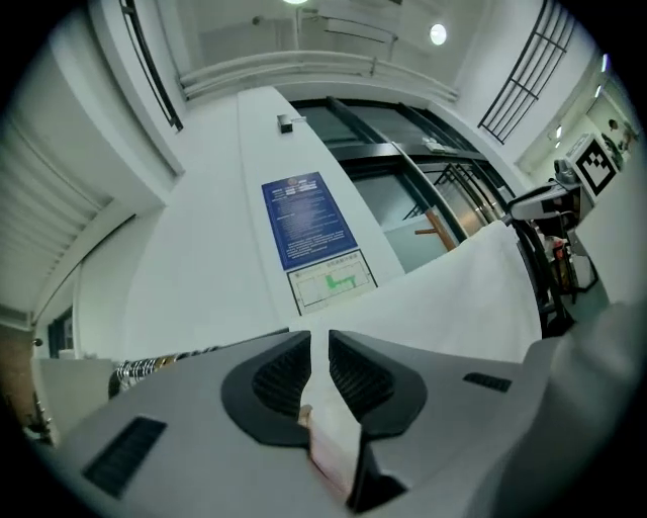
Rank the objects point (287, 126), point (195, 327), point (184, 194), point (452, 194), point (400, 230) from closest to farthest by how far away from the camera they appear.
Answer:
point (195, 327) < point (184, 194) < point (287, 126) < point (400, 230) < point (452, 194)

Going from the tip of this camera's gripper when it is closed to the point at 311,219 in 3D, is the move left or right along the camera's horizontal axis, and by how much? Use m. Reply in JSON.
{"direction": "left", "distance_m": 0.049}

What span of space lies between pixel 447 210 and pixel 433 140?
51.10 inches

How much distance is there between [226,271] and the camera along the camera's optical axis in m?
0.534

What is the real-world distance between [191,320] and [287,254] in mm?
463

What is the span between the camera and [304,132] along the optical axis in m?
0.898

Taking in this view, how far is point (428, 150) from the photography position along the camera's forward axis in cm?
143.3

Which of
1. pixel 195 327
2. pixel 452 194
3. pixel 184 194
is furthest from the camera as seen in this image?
pixel 452 194

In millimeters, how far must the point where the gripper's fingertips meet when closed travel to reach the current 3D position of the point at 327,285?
425

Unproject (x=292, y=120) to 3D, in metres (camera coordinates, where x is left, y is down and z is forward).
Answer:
(0.230, -1.070, 0.965)

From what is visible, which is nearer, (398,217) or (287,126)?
(287,126)

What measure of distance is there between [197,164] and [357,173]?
1.302 metres

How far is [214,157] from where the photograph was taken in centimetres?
79.2

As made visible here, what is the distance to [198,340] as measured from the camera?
43.6 cm

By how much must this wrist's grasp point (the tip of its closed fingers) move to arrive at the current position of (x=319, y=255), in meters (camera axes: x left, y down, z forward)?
(0.015, -0.057, 0.460)

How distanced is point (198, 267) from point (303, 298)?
1.503ft

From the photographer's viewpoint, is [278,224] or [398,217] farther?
[398,217]

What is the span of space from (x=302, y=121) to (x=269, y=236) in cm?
104.0

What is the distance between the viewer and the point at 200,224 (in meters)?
0.606

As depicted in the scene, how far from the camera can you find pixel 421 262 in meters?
1.007

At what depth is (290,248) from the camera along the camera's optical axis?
573 mm

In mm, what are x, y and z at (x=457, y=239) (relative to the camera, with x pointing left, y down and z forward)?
(-1189, -150, 1084)

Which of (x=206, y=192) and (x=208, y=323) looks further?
(x=206, y=192)

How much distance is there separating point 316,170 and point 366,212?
1.146 feet

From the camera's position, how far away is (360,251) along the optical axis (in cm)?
58.7

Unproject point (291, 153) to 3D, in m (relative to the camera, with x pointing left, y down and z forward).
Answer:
(0.177, -0.605, 0.791)

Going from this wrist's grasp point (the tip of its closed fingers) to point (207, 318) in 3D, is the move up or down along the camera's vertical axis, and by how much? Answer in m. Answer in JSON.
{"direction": "down", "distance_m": 0.176}
